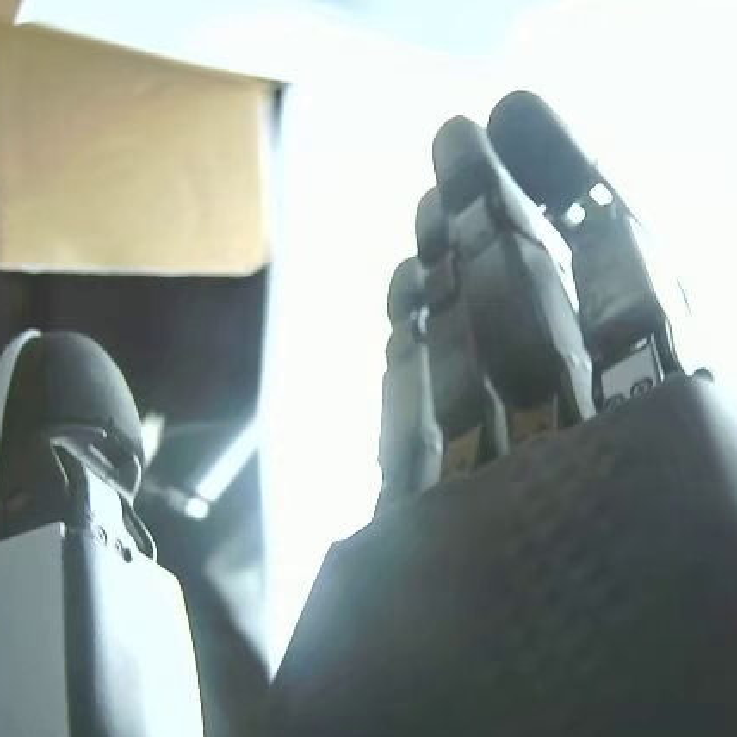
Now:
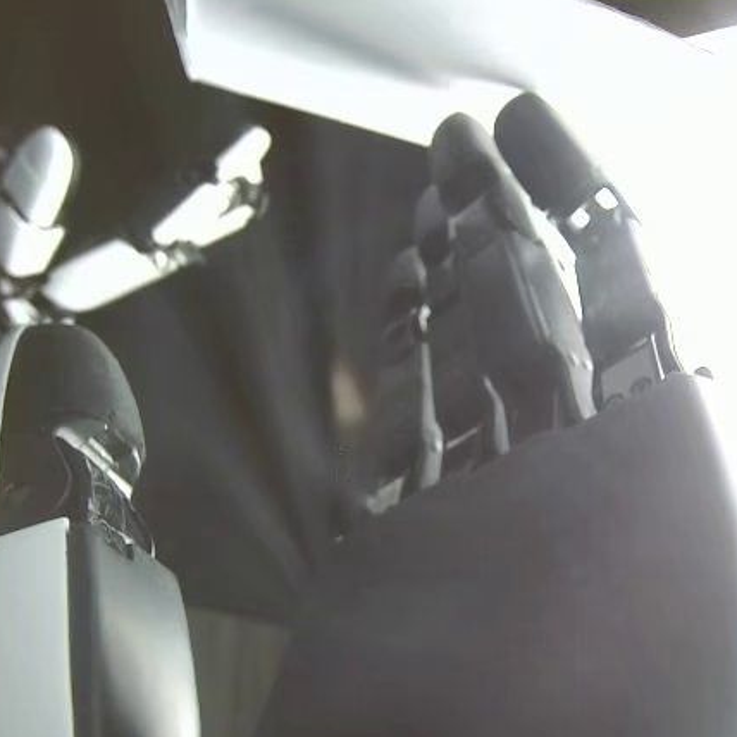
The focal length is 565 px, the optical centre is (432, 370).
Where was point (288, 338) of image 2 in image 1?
[0, 297]
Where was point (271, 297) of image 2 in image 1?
out of view
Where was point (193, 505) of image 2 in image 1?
out of view
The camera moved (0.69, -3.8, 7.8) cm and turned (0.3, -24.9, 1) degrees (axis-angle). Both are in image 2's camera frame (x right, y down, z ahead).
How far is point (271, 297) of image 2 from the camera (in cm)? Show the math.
In image 1: out of view, so can't triangulate
Estimated depth ≈ 81.1 cm
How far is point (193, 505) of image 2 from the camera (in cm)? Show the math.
In image 1: out of view, so can't triangulate
Estimated depth ≈ 93.5 cm
